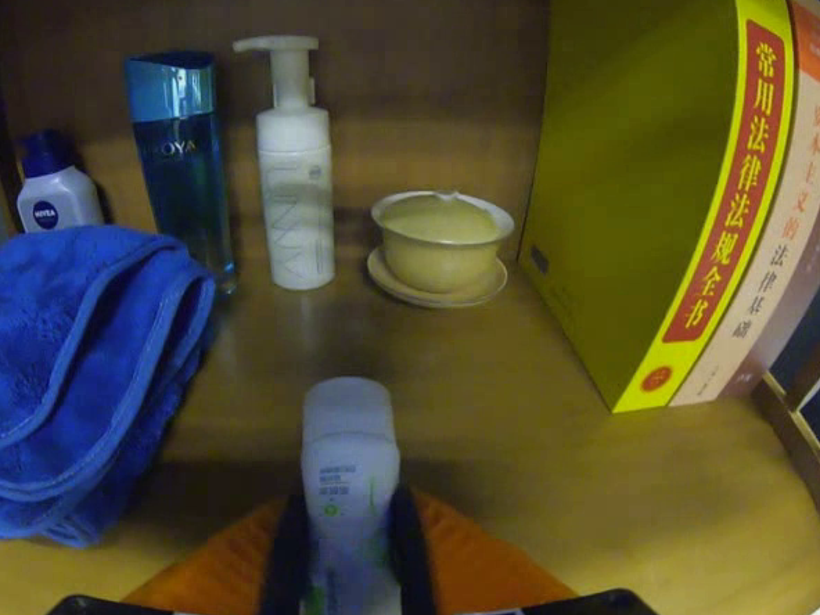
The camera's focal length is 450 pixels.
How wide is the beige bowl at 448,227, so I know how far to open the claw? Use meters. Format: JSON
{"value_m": 0.067}

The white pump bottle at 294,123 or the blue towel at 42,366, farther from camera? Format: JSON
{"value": "white pump bottle"}

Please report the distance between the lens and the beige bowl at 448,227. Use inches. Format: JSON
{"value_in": 9.9}

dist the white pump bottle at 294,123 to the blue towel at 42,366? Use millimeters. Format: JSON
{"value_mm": 192}

